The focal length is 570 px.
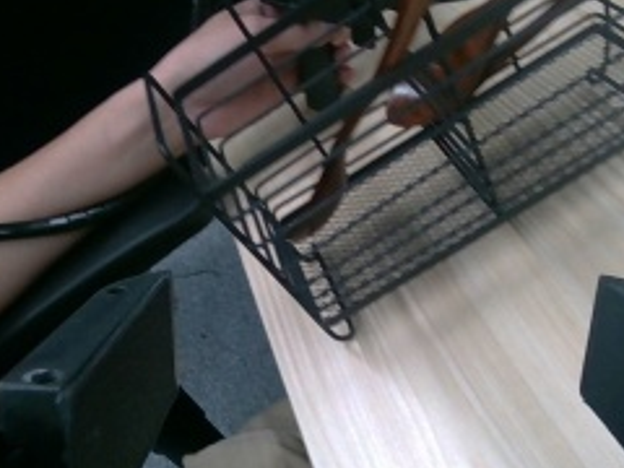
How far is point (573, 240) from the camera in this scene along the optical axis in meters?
0.27

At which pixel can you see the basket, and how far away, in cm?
(503, 146), 32.0 cm

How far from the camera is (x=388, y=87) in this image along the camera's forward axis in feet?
0.62

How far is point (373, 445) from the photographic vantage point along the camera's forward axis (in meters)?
0.26

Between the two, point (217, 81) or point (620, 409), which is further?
point (217, 81)

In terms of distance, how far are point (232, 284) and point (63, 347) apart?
1299 mm

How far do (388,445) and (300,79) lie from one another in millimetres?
232

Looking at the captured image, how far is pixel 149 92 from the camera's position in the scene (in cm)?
23.1

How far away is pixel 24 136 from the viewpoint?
117.3 cm

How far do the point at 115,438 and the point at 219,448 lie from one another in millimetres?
358

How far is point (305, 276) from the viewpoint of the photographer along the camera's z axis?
12.27 inches

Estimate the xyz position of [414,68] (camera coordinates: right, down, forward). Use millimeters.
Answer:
(34, -55, 189)

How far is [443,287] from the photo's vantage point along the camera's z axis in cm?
28.6

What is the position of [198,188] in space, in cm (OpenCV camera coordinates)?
(-4.0, -1.6, 20.2)

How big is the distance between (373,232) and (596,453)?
0.529ft

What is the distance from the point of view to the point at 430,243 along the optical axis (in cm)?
30.5

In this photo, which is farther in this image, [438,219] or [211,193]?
[438,219]
